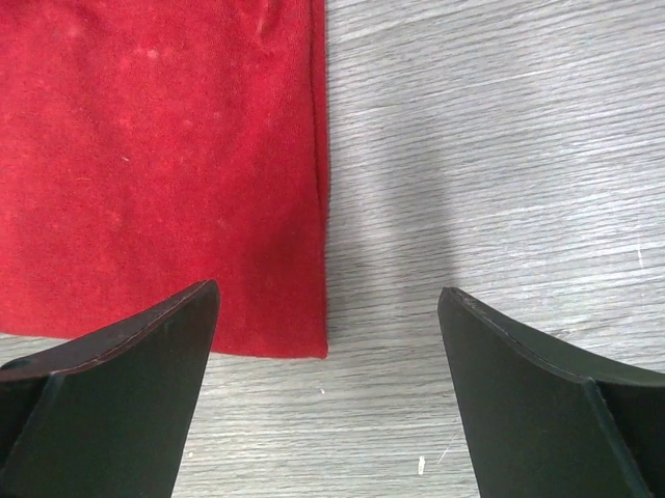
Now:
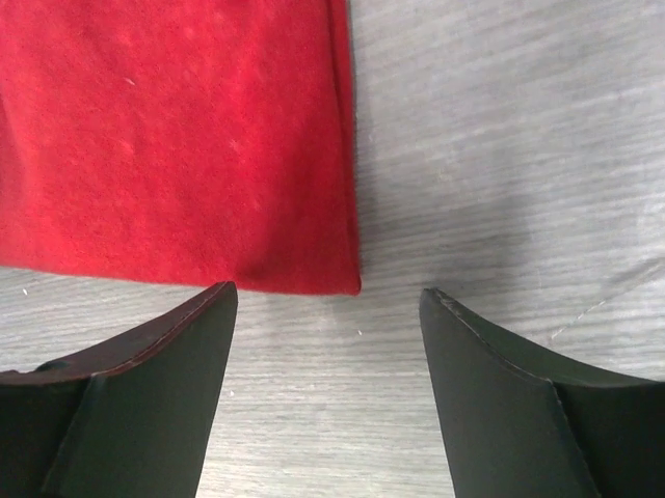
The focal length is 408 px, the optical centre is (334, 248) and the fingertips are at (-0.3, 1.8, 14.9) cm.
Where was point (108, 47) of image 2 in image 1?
[107, 126]
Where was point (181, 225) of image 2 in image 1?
[162, 292]
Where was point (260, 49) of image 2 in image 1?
[253, 145]
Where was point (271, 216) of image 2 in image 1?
[253, 287]
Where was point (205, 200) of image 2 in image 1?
[189, 270]
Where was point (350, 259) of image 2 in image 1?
[321, 327]
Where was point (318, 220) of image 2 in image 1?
[296, 293]
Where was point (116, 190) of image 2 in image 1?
[98, 255]
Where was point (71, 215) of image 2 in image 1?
[44, 276]
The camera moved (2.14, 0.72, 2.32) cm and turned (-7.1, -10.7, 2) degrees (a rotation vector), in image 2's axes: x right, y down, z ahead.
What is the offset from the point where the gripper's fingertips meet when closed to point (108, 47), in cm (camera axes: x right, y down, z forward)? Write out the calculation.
In image 1: (107, 126)
Lens distortion: small
Without the rotation = (107, 126) rotated by (7.1, 10.7, -2) degrees = (187, 88)
Shift in x = 187 - 108 = 79 px
Pixels from centre = 187 - 334 = -147 px
Depth = (focal length * move right - pixels from centre * move ahead) / shift = (408 * 2.14 - (-147) * 2.32) / 79 = (873.12 - (-341.04)) / 79 = 1214.16 / 79 = 15.4 cm
Right of the camera ≈ -8.7 cm
Down from the camera ≈ -7.8 cm
From the fingertips = (right, down, depth) - fingertips = (-8.7, -7.8, 15.4) - (-0.3, 1.8, 14.9) = (-8.4, -9.6, 0.5) cm
Between the fingers? no
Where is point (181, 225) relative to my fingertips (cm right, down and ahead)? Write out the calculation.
In image 1: (162, 292)
Lens distortion: small
Without the rotation = (162, 292) rotated by (7.1, 10.7, -2) degrees = (248, 244)
Shift in x = 248 - 181 = 67 px
Pixels from centre = 248 - 334 = -86 px
Depth = (focal length * move right - pixels from centre * move ahead) / shift = (408 * 2.14 - (-86) * 2.32) / 67 = (873.12 - (-199.52)) / 67 = 1072.64 / 67 = 16.0 cm
Right of the camera = (x - centre x) * depth / focal length = (181 - 334) * 16.0 / 408 = -6.0 cm
Down from the camera = (y - centre y) * depth / focal length = (225 - 248) * 16.0 / 408 = -0.9 cm
From the fingertips = (right, down, depth) - fingertips = (-6.0, -0.9, 16.0) - (-0.3, 1.8, 14.9) = (-5.7, -2.7, 1.1) cm
Between the fingers? no
